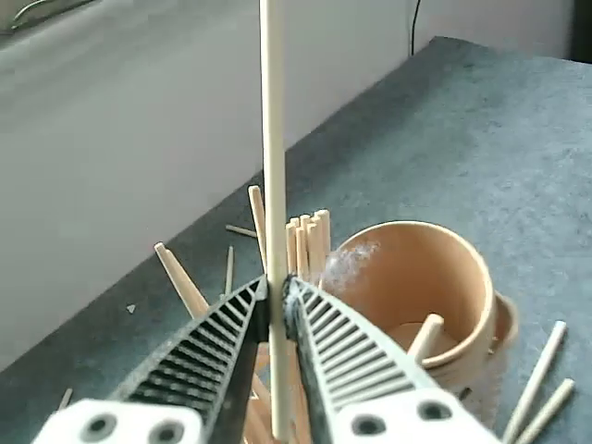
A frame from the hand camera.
The photo places point (405, 99) at a depth of 63.2 cm.
From the viewpoint of this photo, point (401, 49) is 71.9 cm away.
The distance of point (482, 150) from point (277, 335) is about 46.8 cm.
Point (482, 150) has a depth from the camera of 52.1 cm.
Measured from the camera, point (526, 388) is 32.8 cm away.
Point (277, 335) has a depth from the camera of 13.7 cm.
The distance from the camera to point (219, 124) is 54.4 cm.
